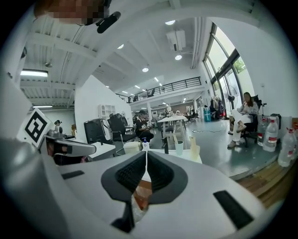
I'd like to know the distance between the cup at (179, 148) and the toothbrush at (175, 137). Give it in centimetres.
It's about 10.8 cm.

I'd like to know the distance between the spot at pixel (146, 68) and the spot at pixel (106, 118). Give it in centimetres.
It's about 471.7 cm.

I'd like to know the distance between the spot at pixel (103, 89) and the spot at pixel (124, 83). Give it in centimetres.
It's about 447.5 cm.

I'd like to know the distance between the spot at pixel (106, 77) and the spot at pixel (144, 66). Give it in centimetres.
It's about 430.6 cm.

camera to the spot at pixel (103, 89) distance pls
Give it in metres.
That's 3.611 m.

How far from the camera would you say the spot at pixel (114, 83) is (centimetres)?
About 746.4 cm.

